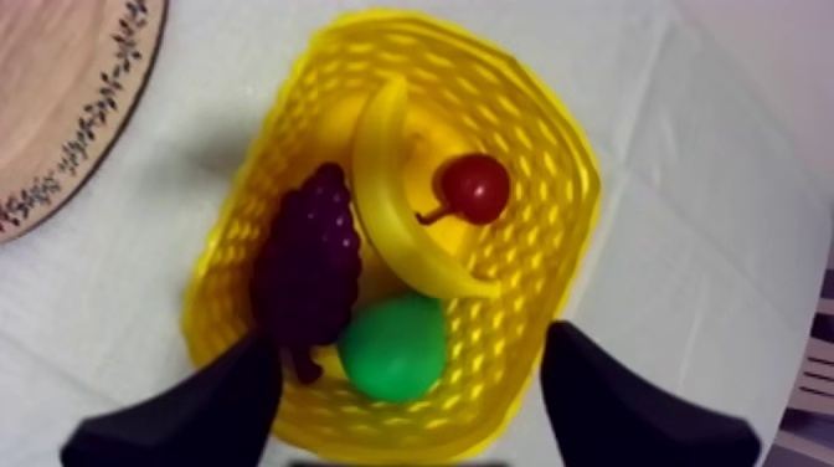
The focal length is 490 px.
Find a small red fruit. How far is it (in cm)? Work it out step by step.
Position in the image: (475, 186)
Edges: (433, 189), (509, 189)
Size in the image = 509 - 433 = 76 px
True size ≈ 5.0 cm
Depth = focal length × true size / size in the image = 490 × 5.0 / 76 = 32.2 cm
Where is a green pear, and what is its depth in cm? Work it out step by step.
Position in the image: (395, 344)
Edges: (338, 347), (446, 347)
Size in the image = 446 - 338 = 108 px
True size ≈ 6.4 cm
Depth = focal length × true size / size in the image = 490 × 6.4 / 108 = 29.0 cm
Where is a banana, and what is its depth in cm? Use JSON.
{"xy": [391, 199], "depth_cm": 28.8}
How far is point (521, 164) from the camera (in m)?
0.30
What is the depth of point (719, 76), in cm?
42.8
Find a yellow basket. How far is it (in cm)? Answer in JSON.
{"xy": [572, 162], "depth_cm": 26.5}
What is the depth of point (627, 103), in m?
0.38
